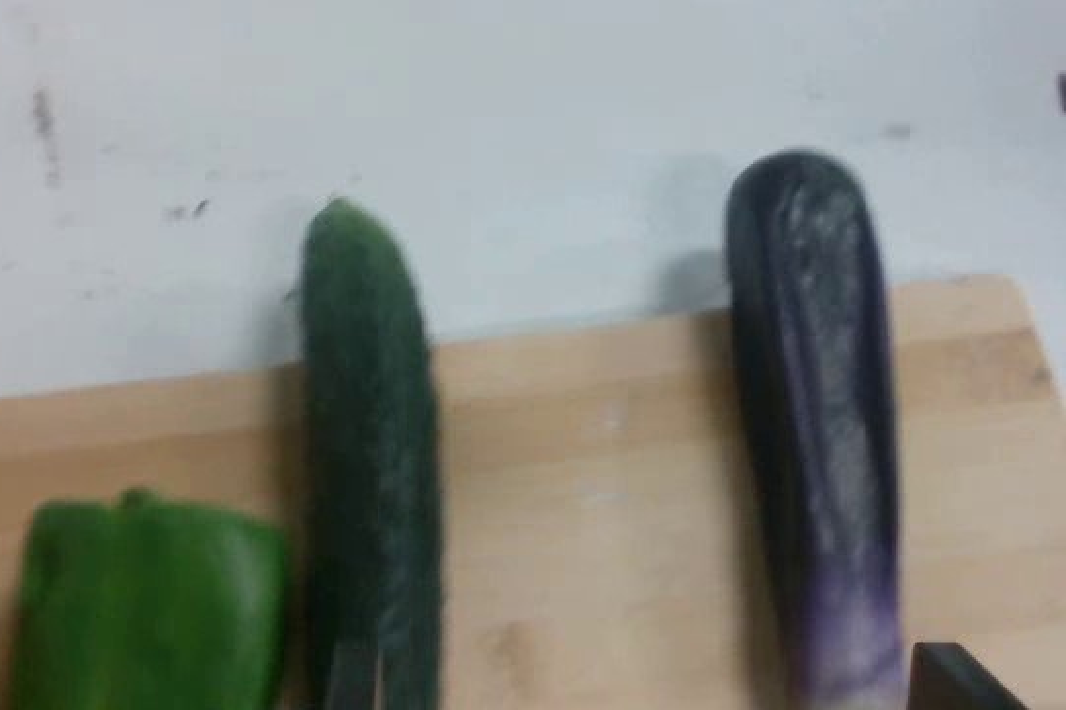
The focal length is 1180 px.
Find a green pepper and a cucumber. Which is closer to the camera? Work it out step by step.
Green pepper: pixel (147, 658), depth ≈ 27.3 cm
Cucumber: pixel (372, 441), depth ≈ 30.3 cm
Compare the depths: 27.3 < 30.3
Closer: green pepper
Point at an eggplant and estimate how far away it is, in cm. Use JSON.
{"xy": [812, 335], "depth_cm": 33.4}
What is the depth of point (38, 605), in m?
0.275
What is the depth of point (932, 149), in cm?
40.8
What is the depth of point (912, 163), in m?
0.406
